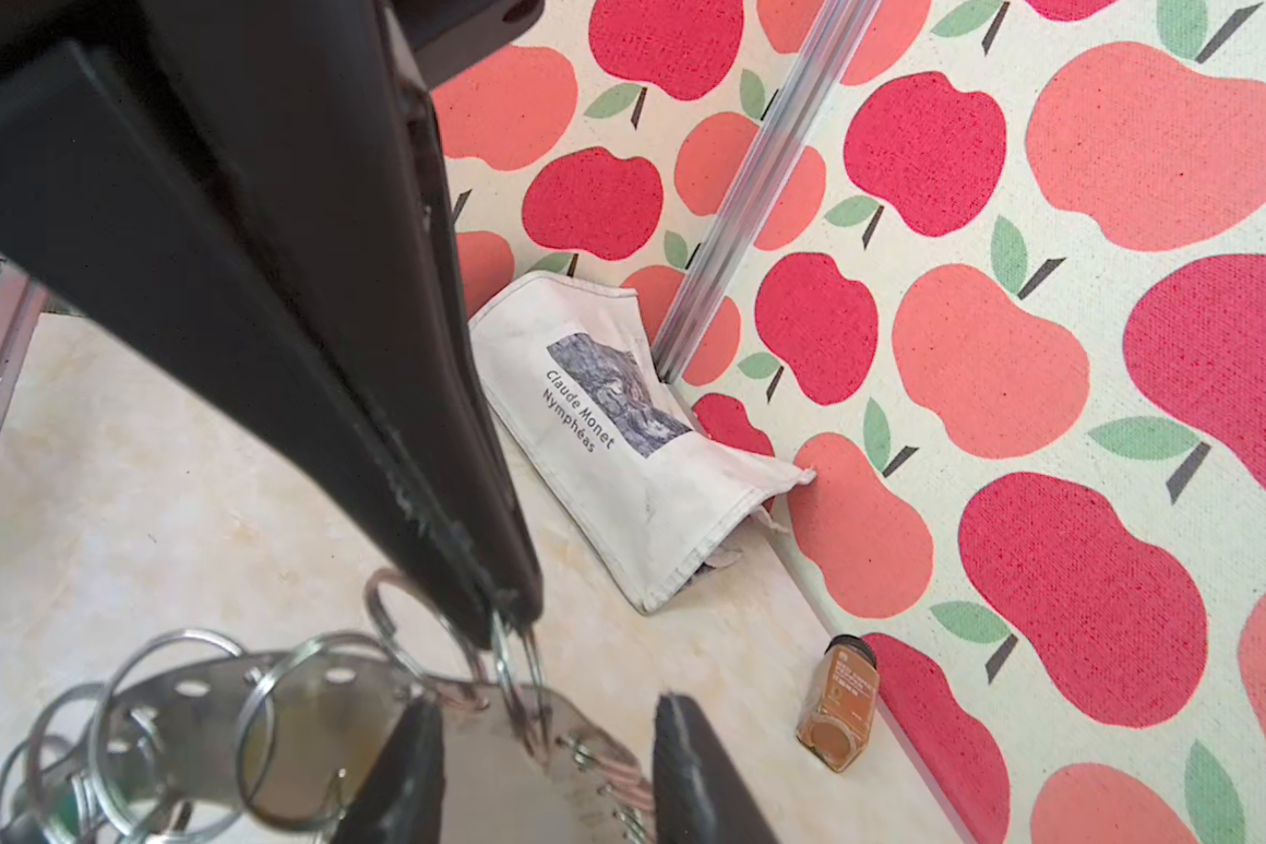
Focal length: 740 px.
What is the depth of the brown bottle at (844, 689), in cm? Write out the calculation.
Actual size ~ 10.4 cm
Opposite edges: (824, 763), (859, 639)
Size in pixels = sqrt((859 - 824)**2 + (763 - 639)**2) = 129 px
Depth = focal length * actual size / size in pixels = 740 * 10.4 / 129 = 59.7 cm
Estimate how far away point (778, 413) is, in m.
0.859
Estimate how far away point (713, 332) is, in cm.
97.7
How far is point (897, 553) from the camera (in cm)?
70.9
